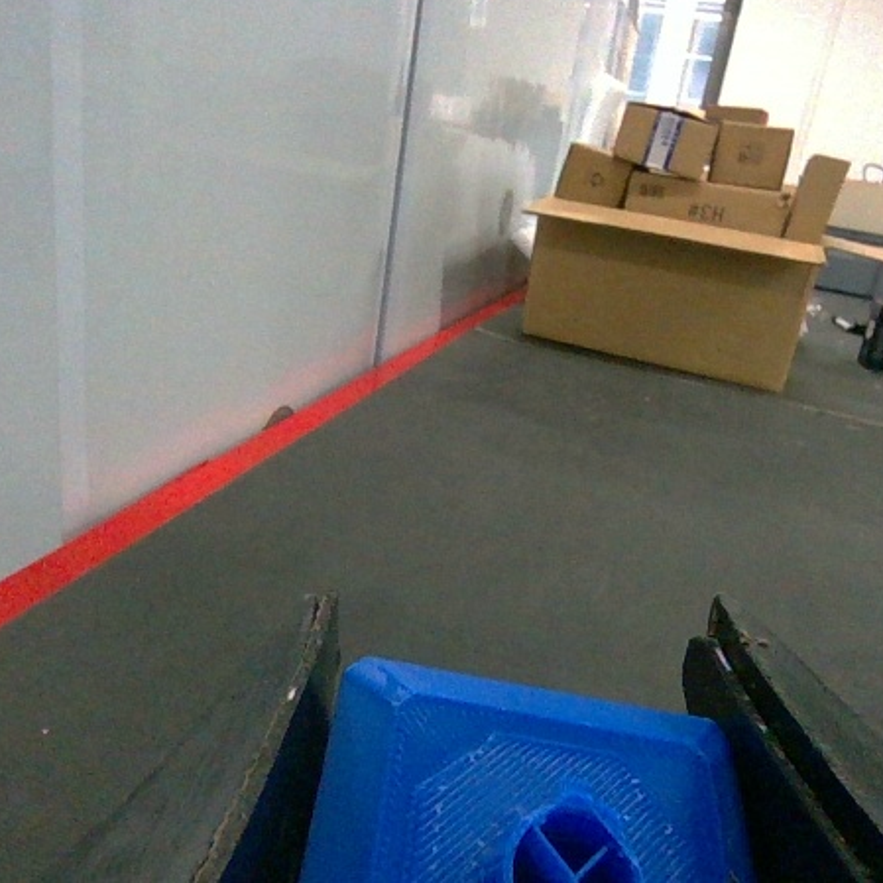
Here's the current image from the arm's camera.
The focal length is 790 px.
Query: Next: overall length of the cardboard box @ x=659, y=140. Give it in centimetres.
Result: about 15.5 cm
